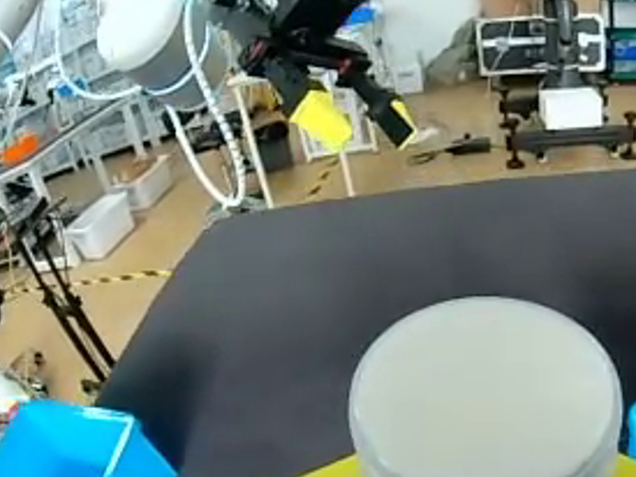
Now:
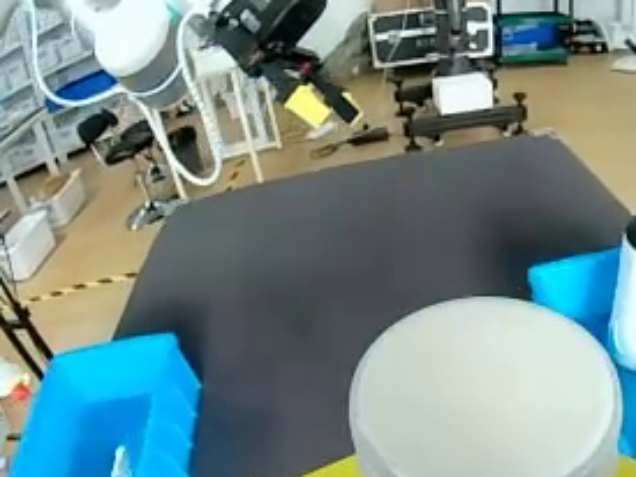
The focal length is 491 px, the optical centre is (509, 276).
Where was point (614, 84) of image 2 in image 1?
out of view
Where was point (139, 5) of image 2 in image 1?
out of view
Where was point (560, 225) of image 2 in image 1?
out of view
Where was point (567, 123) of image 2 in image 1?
out of view
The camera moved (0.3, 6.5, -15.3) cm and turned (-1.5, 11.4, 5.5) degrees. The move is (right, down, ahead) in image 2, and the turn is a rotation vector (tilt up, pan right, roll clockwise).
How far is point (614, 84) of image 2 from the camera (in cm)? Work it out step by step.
Match in image 1: out of view, so can't triangulate
Depth ≈ 337.2 cm
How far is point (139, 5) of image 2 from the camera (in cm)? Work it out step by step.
Match in image 1: out of view, so can't triangulate
Depth ≈ 37.9 cm
